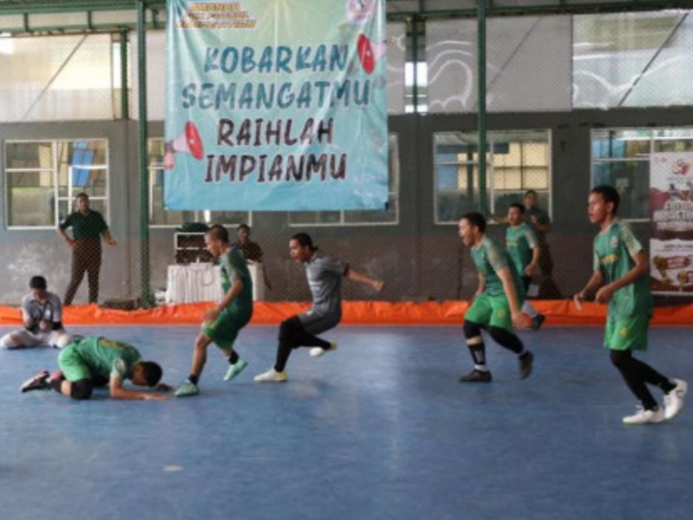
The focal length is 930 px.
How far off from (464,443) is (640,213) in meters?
11.9

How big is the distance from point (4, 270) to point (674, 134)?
42.7 ft

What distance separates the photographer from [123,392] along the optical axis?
8349mm

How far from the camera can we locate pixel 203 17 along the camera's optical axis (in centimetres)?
1399

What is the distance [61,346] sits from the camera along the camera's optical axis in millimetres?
11681

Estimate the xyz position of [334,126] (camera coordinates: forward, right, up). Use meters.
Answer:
(13.84, -0.17, 1.98)

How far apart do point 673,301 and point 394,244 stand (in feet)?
16.6

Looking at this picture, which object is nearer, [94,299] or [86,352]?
[86,352]

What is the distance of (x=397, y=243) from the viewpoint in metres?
17.7

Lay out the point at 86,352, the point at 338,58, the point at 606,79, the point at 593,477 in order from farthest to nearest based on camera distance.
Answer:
the point at 606,79 > the point at 338,58 > the point at 86,352 > the point at 593,477

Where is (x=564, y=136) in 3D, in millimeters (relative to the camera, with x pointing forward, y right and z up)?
(17198, 4013, 2267)

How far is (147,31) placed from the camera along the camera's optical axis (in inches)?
717

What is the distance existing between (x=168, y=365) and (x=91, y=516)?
5.34m

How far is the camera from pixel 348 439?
270 inches

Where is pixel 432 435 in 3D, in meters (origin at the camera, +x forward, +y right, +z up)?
(6.98, 0.64, -1.32)

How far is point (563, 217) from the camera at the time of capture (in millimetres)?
17386

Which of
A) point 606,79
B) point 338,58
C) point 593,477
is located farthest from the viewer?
point 606,79

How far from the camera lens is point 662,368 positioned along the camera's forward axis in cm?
996

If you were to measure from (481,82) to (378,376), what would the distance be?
6488 mm

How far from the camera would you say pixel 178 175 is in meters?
14.1

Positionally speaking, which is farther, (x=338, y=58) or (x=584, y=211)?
(x=584, y=211)

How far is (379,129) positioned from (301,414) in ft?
22.6

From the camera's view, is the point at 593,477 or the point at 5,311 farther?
the point at 5,311
